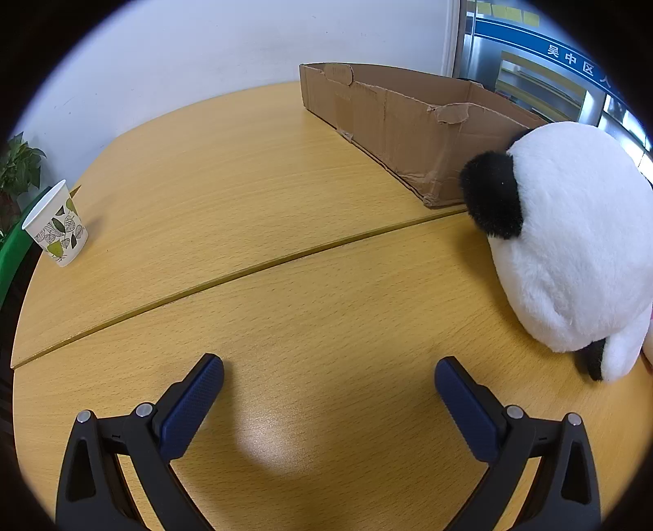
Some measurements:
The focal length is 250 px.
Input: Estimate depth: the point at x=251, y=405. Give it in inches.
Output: I'd say 3.9 inches.
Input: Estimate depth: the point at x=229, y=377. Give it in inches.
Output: I'd say 4.2 inches.
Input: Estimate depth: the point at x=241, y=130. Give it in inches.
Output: I'd say 11.7 inches.
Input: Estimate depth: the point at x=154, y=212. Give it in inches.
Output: I'd say 7.3 inches.
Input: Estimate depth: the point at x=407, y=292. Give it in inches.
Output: I'd say 5.4 inches.
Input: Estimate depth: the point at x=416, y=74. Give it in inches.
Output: I'd say 9.8 inches.
